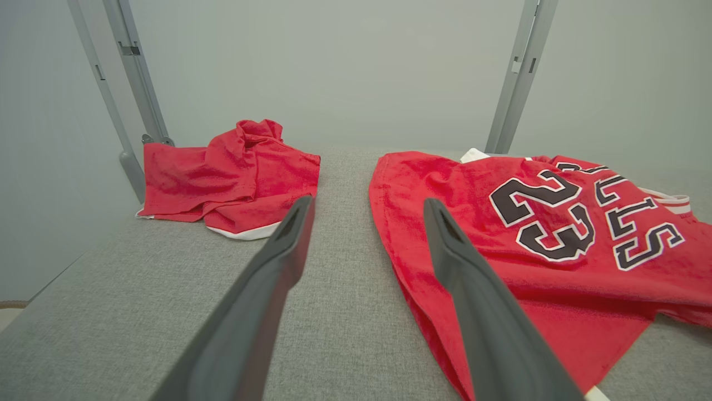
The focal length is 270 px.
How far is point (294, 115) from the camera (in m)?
0.777
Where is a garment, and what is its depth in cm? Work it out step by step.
Position in the image: (233, 182)
Edges: (144, 168), (316, 186)
Size in the image = √((316 - 144)² + (186 - 168)²) = 173 px
Real size ≈ 21.1 cm
Distance from the camera = focal length · real size / size in the image = 270 · 21.1 / 173 = 32.9 cm
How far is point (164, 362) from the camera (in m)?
0.181
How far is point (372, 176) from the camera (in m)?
0.381
